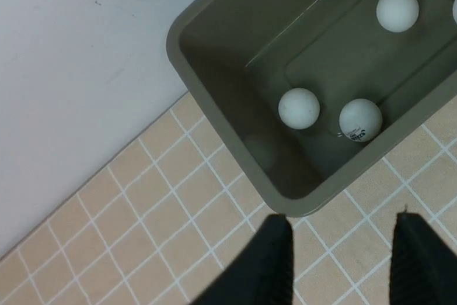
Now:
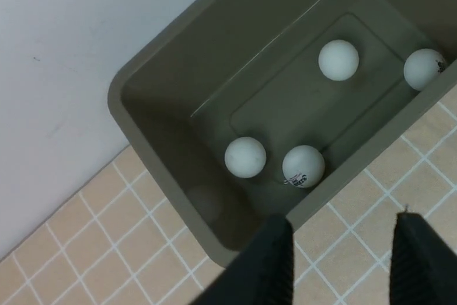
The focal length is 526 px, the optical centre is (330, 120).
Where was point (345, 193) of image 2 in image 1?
[400, 147]
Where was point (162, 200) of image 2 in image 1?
[220, 147]
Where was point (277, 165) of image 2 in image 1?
[332, 117]
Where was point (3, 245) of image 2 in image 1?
[68, 186]
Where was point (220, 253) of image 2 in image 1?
[277, 200]
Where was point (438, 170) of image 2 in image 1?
out of view
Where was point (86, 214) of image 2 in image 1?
[146, 158]
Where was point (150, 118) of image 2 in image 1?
[207, 66]
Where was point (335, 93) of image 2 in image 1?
[393, 46]
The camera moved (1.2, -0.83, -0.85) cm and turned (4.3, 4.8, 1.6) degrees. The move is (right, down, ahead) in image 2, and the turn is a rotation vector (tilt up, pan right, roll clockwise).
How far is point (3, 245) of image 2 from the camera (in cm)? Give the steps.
Match in image 1: (68, 186)
Lens distortion: small
With the camera's turn undone = (68, 186) rotated by (-4.3, -4.8, -1.6) degrees = (9, 239)
Parallax in x = 9 − 3 = 6 px, too small to triangulate
Estimated depth ≈ 56.1 cm
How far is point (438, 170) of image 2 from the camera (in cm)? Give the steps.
Match in image 1: out of view, so can't triangulate
Estimated depth ≈ 49.0 cm
